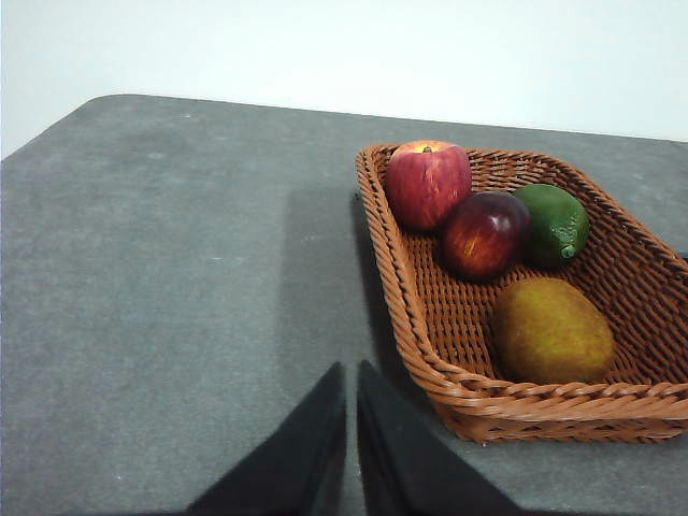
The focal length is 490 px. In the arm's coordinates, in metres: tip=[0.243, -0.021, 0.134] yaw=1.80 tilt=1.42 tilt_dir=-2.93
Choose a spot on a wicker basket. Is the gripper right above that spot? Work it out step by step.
Wicker basket: pixel (633, 289)
Spot straight below the gripper: below the image
Offset right in the image: about 0.191 m
Offset up in the image: about 0.177 m
Image right, in the arm's axes = (cos(yaw), sin(yaw)) = (cos(1.80), sin(1.80)) = (-0.227, 0.974)
Image up, in the arm's axes = (-sin(yaw), cos(yaw)) = (-0.974, -0.227)
Move = offset right * image right + offset up * image up = 0.191 * (-0.227, 0.974) + 0.177 * (-0.974, -0.227) = (-0.216, 0.146) m
Target = tip + move = (0.243, -0.021) + (-0.216, 0.146) = (0.027, 0.125) m
Length of the move = sqrt((-0.216)^2 + 0.146^2) = 0.261 m
Lined up (within 0.02 m)? 0.261 >= 0.02, so no
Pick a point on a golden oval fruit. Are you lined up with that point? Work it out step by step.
Golden oval fruit: pixel (552, 330)
Spot straight below the gripper: below the image
Offset right in the image: about 0.111 m
Offset up in the image: about 0.114 m
Image right, in the arm's axes = (cos(yaw), sin(yaw)) = (cos(1.80), sin(1.80)) = (-0.227, 0.974)
Image up, in the arm's axes = (-sin(yaw), cos(yaw)) = (-0.974, -0.227)
Move = offset right * image right + offset up * image up = 0.111 * (-0.227, 0.974) + 0.114 * (-0.974, -0.227) = (-0.136, 0.082) m
Target = tip + move = (0.243, -0.021) + (-0.136, 0.082) = (0.107, 0.061) m
Length of the move = sqrt((-0.136)^2 + 0.082^2) = 0.159 m
Lined up (within 0.02 m)? 0.159 >= 0.02, so no
